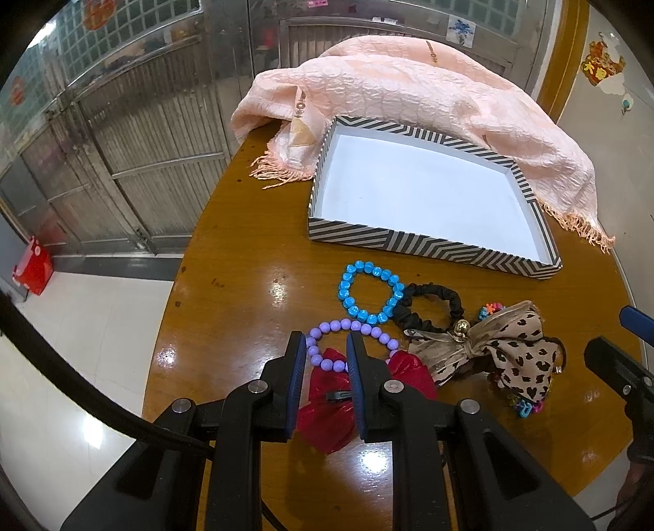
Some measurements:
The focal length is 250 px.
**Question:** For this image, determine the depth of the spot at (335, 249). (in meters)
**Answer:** It's about 0.260 meters away.

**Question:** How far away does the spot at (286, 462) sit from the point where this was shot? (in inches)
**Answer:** The depth is 6.1 inches.

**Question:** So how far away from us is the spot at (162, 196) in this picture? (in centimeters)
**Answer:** It's roughly 88.0 centimeters from the lens.

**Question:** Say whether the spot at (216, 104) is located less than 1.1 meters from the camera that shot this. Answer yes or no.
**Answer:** yes

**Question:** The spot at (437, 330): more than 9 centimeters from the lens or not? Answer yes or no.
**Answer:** yes

